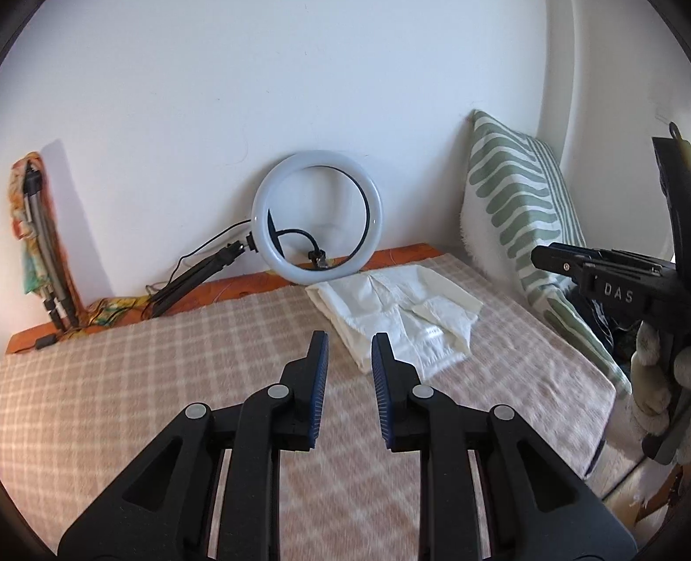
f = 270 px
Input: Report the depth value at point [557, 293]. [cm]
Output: Close to 45.5 cm.
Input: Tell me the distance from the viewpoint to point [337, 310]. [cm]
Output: I'd estimate 41.7 cm.
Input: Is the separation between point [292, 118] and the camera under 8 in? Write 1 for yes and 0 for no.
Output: 0
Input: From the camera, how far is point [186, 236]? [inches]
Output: Approximately 15.8 in.
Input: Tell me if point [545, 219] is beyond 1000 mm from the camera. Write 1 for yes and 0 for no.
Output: 0
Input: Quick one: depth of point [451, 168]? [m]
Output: Somewhere near 0.622 m.
